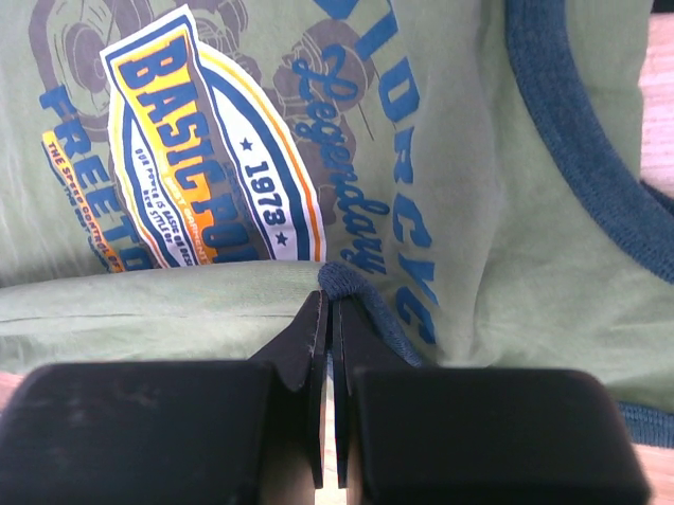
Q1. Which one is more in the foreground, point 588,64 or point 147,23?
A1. Should be point 588,64.

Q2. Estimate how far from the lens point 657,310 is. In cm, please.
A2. Point 657,310 sits about 13.3 cm away.

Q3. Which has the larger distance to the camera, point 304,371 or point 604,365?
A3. point 604,365

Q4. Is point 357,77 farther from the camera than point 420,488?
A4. yes

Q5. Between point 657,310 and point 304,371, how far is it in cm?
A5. Around 12.4 cm, point to point.

